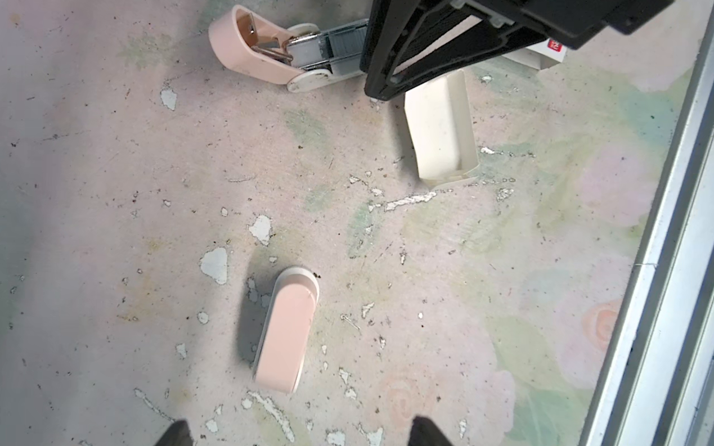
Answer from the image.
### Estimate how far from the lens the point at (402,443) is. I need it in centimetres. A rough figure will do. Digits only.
25

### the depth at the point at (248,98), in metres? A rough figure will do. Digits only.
0.22

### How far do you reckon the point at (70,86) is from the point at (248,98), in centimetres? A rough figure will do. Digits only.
11

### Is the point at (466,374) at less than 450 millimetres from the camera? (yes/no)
Yes

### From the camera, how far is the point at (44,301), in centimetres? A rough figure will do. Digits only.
21

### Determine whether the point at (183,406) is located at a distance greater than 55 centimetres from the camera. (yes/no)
No

